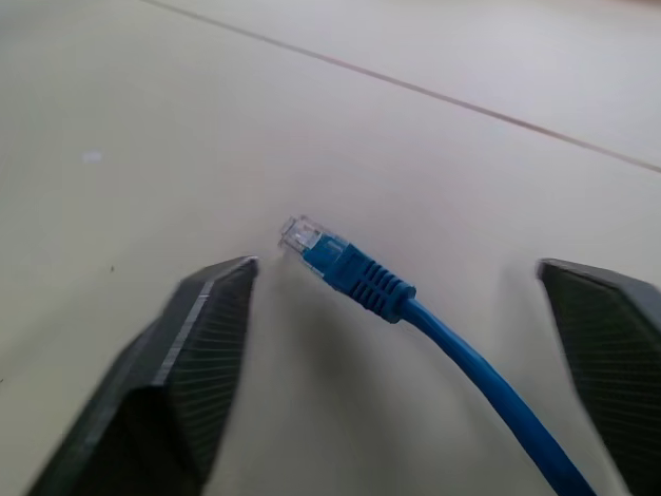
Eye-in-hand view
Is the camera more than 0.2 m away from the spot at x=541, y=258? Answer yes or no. No.
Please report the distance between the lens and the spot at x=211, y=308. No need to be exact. Approximately 0.07 m.
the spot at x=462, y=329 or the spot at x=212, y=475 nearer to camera The spot at x=212, y=475.
